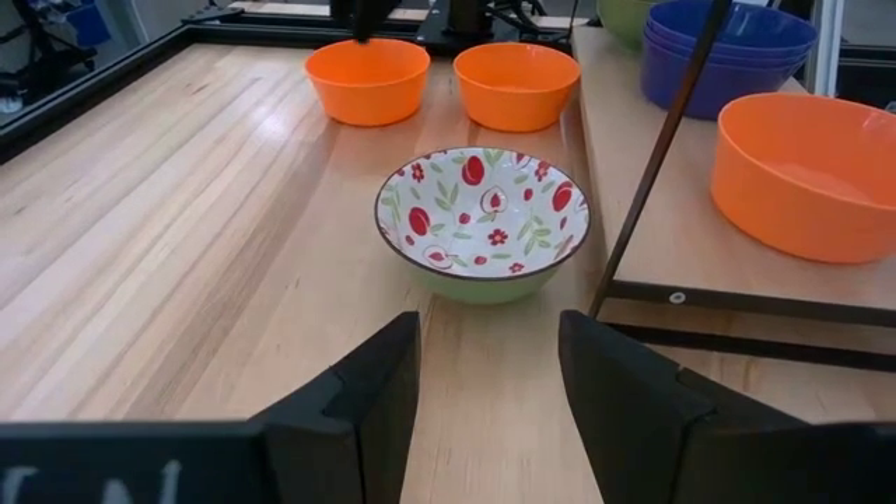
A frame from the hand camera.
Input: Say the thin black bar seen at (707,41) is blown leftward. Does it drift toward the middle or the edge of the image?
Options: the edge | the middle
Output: the middle
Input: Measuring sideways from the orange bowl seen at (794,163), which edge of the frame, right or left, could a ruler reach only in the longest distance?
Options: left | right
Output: left
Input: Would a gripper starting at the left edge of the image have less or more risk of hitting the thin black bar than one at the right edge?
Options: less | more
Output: less
